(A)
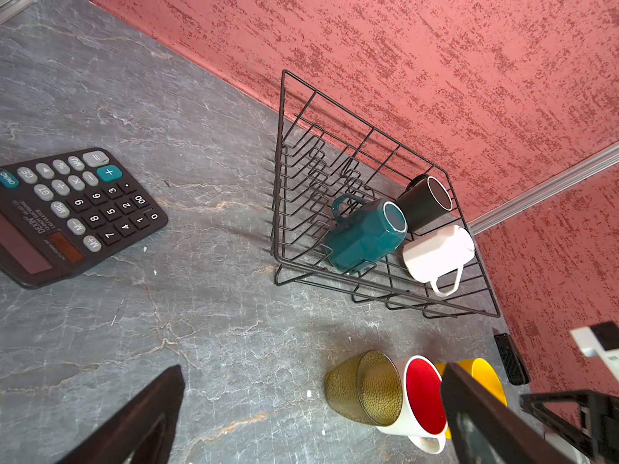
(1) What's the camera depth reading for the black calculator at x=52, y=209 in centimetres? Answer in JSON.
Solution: {"estimate_cm": 25.3}
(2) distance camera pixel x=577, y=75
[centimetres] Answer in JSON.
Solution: {"estimate_cm": 52.0}
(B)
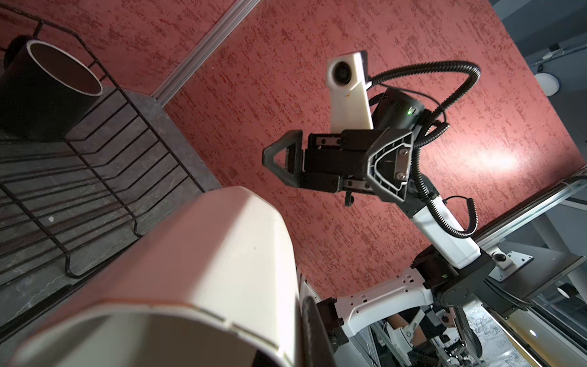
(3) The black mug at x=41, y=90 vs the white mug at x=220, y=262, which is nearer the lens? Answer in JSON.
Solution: {"estimate": "white mug"}
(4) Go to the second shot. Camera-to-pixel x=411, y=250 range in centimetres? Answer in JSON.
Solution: {"estimate_cm": 77.2}
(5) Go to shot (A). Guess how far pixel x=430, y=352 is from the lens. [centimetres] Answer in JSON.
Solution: {"estimate_cm": 49.6}
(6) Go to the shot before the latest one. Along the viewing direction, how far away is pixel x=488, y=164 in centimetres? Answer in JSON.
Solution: {"estimate_cm": 71.1}
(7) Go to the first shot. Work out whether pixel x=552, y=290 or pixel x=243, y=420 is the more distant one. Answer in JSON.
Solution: {"estimate": "pixel x=552, y=290"}
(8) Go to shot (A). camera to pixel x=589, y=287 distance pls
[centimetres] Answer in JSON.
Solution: {"estimate_cm": 64.5}
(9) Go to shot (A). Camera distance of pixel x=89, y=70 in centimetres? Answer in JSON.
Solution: {"estimate_cm": 36.9}
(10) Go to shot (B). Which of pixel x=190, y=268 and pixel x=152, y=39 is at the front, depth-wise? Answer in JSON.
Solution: {"estimate": "pixel x=190, y=268"}
